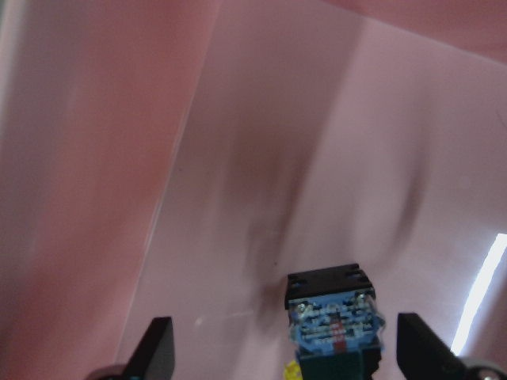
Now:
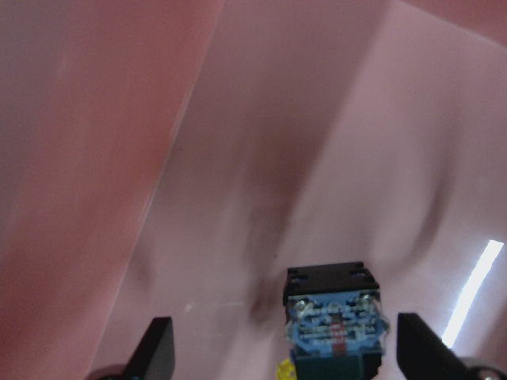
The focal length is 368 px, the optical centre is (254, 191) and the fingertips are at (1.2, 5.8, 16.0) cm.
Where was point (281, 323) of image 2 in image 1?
[285, 327]
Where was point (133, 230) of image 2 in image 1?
[141, 247]
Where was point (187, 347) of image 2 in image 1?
[199, 358]
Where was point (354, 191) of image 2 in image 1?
[344, 197]
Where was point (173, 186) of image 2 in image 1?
[175, 204]
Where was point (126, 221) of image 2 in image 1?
[134, 239]
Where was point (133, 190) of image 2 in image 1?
[139, 210]
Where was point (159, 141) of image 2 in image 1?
[161, 160]
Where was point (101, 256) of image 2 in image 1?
[113, 272]
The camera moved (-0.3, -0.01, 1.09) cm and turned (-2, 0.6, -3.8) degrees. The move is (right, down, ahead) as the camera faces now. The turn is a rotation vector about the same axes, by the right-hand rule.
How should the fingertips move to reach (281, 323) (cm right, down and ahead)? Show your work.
Match in image 1: (285, 327)
Lens distortion: small
Corrected for the turn = (285, 327) rotated by (2, -0.6, 3.8) degrees = (272, 314)
Parallax in x = 272 - 281 = -9 px, too small to triangulate
Depth by eye ≈ 16.1 cm
Right of the camera = (x - centre x) · depth / focal length = (281 - 254) · 16.1 / 368 = 1.2 cm
Down from the camera = (y - centre y) · depth / focal length = (323 - 191) · 16.1 / 368 = 5.8 cm
From the fingertips = (right, down, depth) - fingertips = (1.2, 5.8, 16.1) - (1.2, 5.8, 16.0) = (0.0, 0.0, 0.1) cm
Would the fingertips close on that exact spot? yes
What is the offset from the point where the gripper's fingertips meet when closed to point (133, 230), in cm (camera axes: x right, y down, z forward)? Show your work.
Match in image 1: (141, 247)
Lens distortion: small
Corrected for the turn = (141, 247) rotated by (2, -0.6, 3.8) degrees = (134, 226)
Parallax in y = 226 - 230 = -4 px, too small to triangulate
Depth by eye ≈ 15.7 cm
Right of the camera = (x - centre x) · depth / focal length = (133 - 254) · 15.7 / 368 = -5.2 cm
Down from the camera = (y - centre y) · depth / focal length = (230 - 191) · 15.7 / 368 = 1.7 cm
From the fingertips = (right, down, depth) - fingertips = (-5.2, 1.7, 15.7) - (1.2, 5.8, 16.0) = (-6.4, -4.1, -0.3) cm
Would the fingertips close on that exact spot? no
